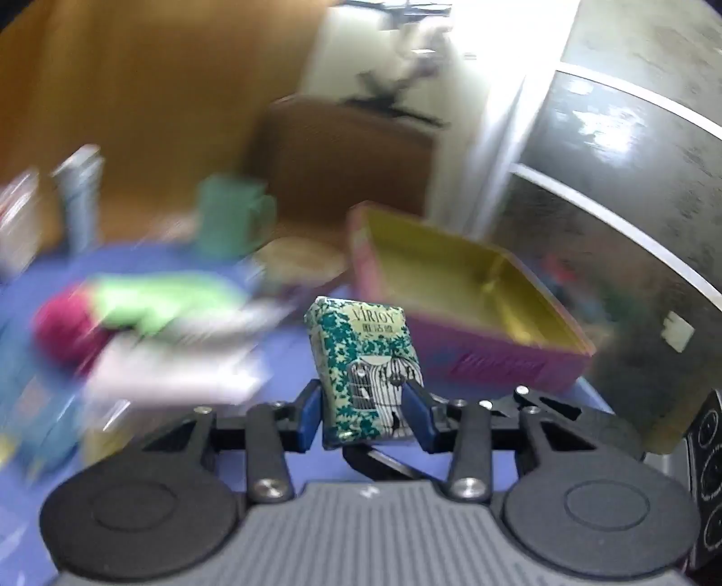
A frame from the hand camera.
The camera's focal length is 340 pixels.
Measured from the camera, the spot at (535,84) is 549 millimetres away.
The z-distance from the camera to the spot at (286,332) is 328 millimetres.
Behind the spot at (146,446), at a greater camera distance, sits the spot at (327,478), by 144 millimetres.
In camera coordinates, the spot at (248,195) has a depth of 390 millimetres.
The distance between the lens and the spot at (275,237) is 504 millimetres.
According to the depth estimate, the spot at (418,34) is 412 millimetres from the camera.
